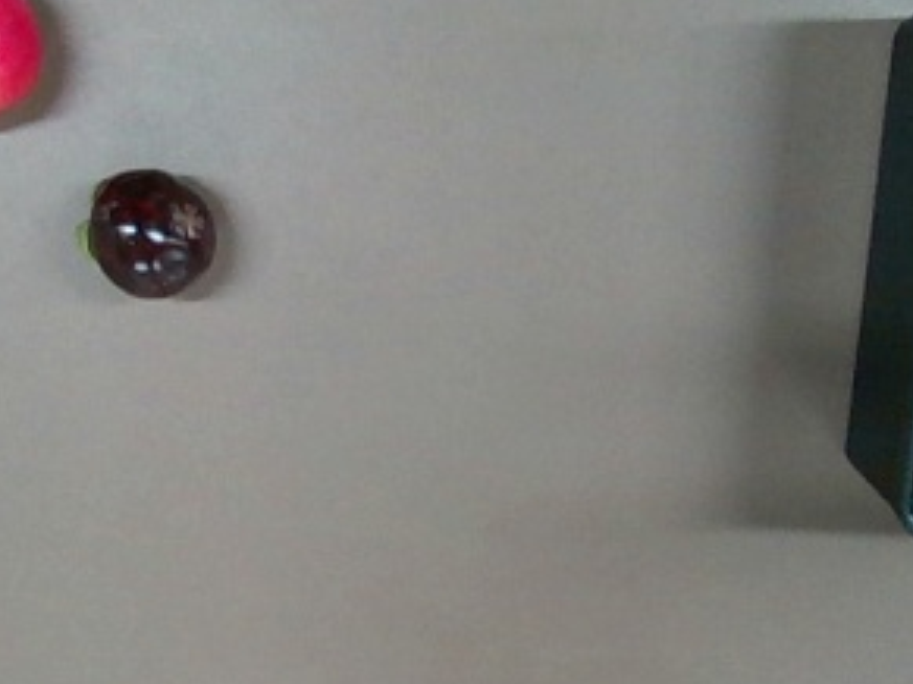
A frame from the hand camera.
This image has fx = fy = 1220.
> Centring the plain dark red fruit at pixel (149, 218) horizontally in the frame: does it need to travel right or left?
Right.
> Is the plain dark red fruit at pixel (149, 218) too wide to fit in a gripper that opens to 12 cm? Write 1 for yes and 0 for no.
0
